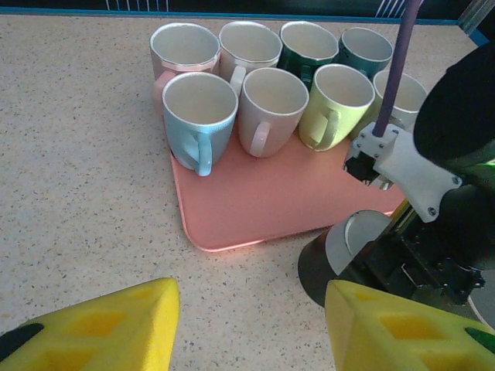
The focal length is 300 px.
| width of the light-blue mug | 7.7 cm. |
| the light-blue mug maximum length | 11.5 cm. |
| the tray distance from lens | 39.7 cm. |
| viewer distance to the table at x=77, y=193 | 35.8 cm. |
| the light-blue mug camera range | 34.6 cm. |
